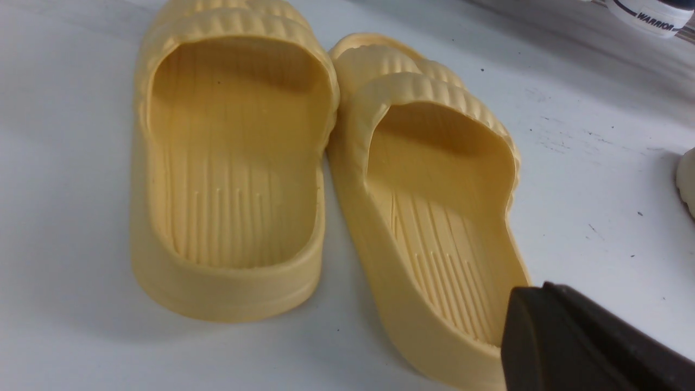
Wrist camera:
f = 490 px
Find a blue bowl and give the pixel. Not in the image
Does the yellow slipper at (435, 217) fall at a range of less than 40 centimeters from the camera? Yes
